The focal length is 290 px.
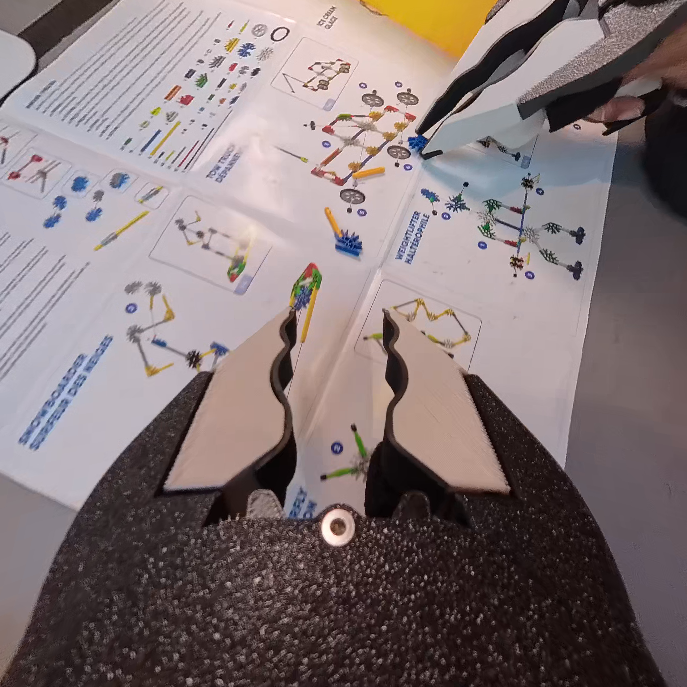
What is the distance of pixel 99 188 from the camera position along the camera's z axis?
19.3 cm

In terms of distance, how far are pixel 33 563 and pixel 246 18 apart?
0.41 meters

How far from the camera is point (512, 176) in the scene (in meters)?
0.23

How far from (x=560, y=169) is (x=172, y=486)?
32.5 cm

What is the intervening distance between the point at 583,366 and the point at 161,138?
331 millimetres

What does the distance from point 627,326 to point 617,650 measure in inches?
8.99

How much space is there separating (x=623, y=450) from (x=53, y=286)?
0.35 m

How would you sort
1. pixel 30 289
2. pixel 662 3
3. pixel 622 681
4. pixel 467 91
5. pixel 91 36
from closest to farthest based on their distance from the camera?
pixel 622 681 → pixel 662 3 → pixel 30 289 → pixel 467 91 → pixel 91 36

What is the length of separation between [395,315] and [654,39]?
181mm

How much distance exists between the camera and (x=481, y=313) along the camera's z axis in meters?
0.19

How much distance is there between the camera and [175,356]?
0.551 feet

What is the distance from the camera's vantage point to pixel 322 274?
0.19m

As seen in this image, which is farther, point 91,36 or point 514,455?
point 91,36

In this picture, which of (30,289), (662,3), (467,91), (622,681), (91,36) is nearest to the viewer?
(622,681)

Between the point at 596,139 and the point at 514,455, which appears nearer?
the point at 514,455

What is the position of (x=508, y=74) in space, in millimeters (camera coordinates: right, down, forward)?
(98, -159, 172)

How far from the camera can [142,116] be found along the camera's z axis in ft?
0.70

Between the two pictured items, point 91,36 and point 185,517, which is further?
point 91,36

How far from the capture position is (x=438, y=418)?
79 mm

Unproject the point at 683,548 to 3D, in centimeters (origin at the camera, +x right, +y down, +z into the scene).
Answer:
(19.0, 11.4, 16.2)

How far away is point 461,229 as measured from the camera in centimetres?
21.1

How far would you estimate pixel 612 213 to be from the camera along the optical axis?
0.23m

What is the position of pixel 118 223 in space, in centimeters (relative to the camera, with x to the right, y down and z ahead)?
(-14.5, -7.7, 18.8)
